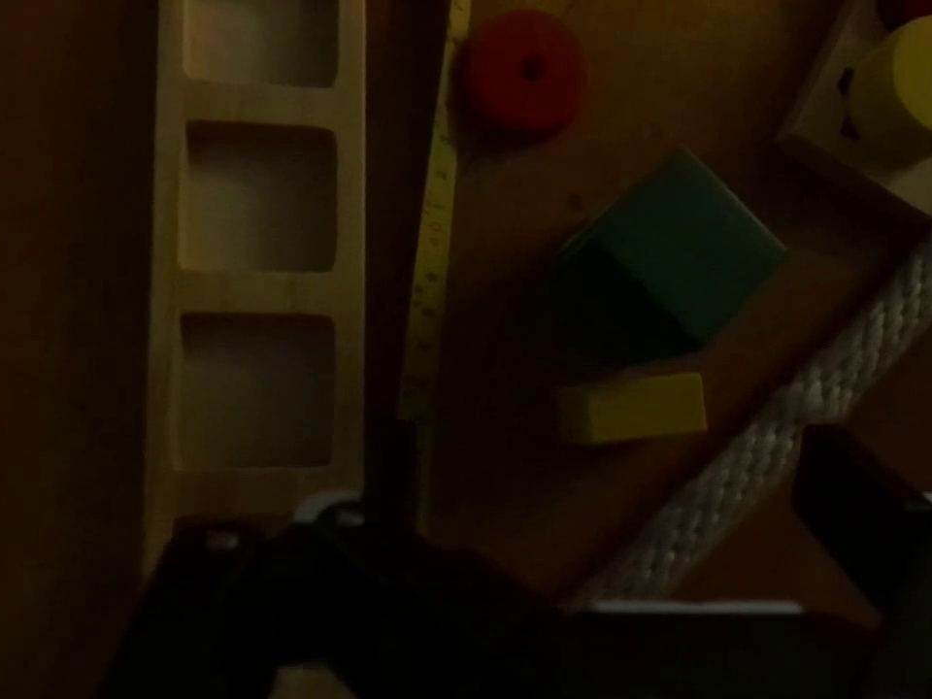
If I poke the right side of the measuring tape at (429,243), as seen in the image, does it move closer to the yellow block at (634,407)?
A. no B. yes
A.
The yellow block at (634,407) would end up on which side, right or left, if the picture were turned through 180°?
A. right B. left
B.
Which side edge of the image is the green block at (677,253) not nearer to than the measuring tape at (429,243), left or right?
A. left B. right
A.
